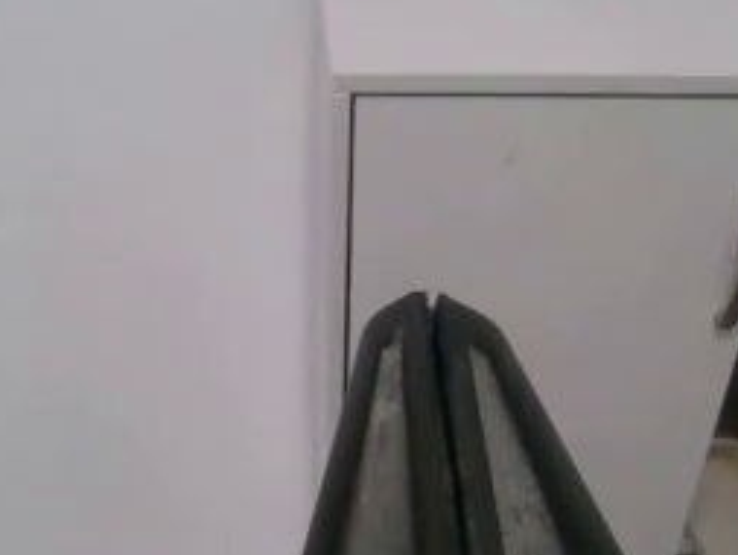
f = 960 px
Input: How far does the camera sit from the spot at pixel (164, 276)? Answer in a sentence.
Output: It's roughly 27.1 inches from the lens.
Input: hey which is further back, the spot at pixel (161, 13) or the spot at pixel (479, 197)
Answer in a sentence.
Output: The spot at pixel (161, 13) is deeper.
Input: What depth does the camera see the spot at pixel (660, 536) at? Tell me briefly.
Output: 21.4 inches, roughly.
